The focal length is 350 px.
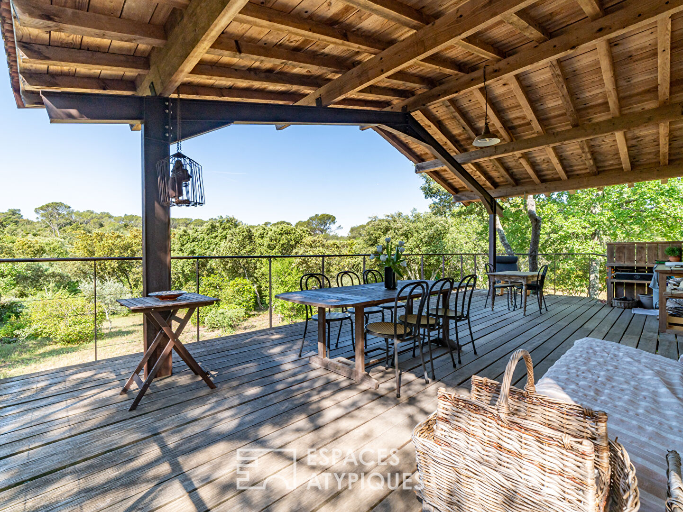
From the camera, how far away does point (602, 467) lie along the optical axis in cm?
93

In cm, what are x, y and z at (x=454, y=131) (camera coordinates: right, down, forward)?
(188, -208, 599)

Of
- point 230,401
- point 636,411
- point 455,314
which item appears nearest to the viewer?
point 636,411

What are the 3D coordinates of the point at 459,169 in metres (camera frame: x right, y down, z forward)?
(2.13, -1.55, 6.46)

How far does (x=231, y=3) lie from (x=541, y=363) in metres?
3.56

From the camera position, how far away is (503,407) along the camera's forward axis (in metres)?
1.05

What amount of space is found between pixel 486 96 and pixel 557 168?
267cm

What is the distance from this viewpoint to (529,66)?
3.57m

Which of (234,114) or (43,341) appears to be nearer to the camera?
(234,114)

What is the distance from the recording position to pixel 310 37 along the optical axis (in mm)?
2689

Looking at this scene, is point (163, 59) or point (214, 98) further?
point (214, 98)

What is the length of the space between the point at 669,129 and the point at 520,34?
334 cm

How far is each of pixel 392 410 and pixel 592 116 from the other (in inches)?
196

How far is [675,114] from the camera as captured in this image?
426 cm

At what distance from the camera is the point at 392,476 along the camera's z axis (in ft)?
5.36

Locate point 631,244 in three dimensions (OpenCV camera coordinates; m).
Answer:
(5.36, -0.21, 6.74)

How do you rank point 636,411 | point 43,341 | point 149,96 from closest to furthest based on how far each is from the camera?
point 636,411 → point 149,96 → point 43,341

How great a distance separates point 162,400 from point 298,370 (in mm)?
1038

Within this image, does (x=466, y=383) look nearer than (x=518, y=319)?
Yes

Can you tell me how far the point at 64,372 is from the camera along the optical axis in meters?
2.92

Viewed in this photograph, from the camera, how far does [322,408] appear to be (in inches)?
89.4

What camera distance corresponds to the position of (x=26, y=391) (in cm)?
253

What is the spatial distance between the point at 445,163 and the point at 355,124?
2.50 meters
